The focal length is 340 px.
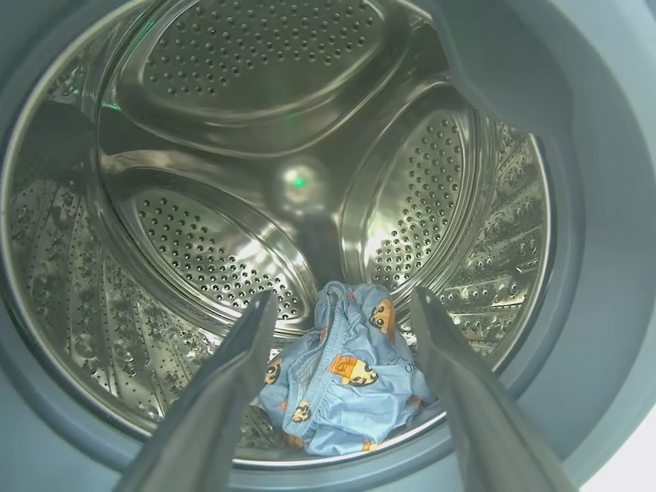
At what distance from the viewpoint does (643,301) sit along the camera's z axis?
11.9cm

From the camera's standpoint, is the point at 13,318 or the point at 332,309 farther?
the point at 332,309

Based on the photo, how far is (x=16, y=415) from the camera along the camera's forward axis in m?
0.160

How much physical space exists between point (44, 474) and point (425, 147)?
16.89 inches

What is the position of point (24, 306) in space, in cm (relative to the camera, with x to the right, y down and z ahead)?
(-15.5, 3.1, 17.5)

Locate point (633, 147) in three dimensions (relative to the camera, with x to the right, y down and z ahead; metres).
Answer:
(0.092, -0.030, 0.090)

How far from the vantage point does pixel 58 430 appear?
0.180 metres

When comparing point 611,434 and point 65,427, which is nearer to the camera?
point 611,434

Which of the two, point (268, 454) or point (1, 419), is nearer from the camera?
point (1, 419)

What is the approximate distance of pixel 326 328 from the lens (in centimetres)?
36.3

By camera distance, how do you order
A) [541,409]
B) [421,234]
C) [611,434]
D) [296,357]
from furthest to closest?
1. [421,234]
2. [296,357]
3. [541,409]
4. [611,434]

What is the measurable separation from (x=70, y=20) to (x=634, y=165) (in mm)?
192

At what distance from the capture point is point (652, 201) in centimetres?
9.7

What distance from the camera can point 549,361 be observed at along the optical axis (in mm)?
177

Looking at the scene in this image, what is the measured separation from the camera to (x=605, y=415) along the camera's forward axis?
142mm

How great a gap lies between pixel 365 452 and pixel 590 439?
0.543 ft

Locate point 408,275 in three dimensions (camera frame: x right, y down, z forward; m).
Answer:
(0.116, 0.042, 0.481)

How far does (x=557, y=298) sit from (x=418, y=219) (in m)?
0.289

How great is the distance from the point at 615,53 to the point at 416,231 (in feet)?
1.287

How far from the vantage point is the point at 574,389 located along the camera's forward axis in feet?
0.521

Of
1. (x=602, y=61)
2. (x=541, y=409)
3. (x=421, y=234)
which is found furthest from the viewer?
(x=421, y=234)

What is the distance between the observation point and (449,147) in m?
0.407
